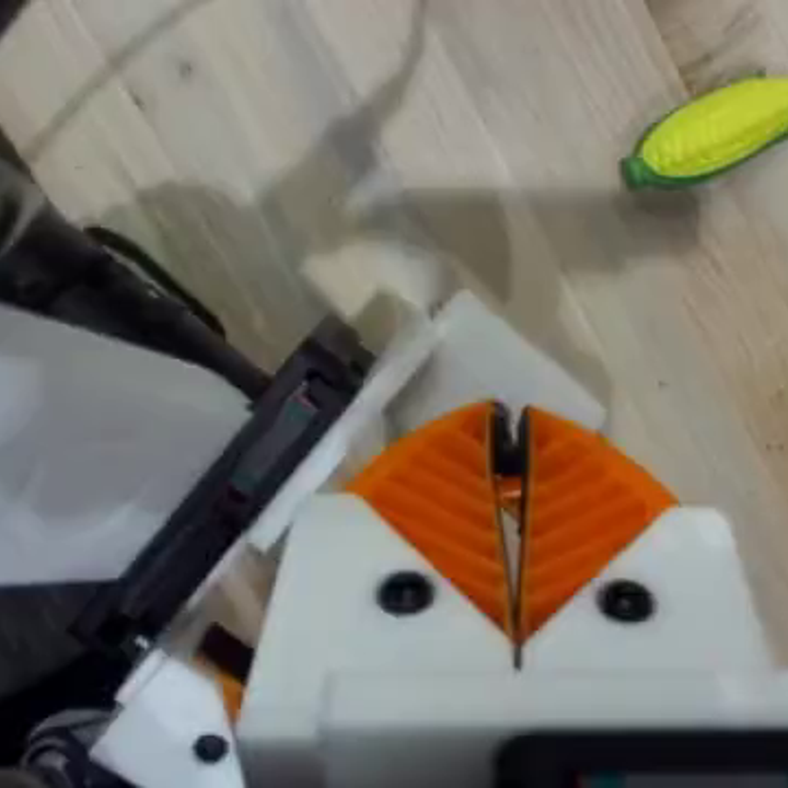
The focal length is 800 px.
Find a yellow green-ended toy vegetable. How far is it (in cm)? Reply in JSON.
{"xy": [736, 121], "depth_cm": 35.3}
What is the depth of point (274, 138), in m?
0.374
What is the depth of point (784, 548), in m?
0.425
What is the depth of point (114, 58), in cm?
36.4
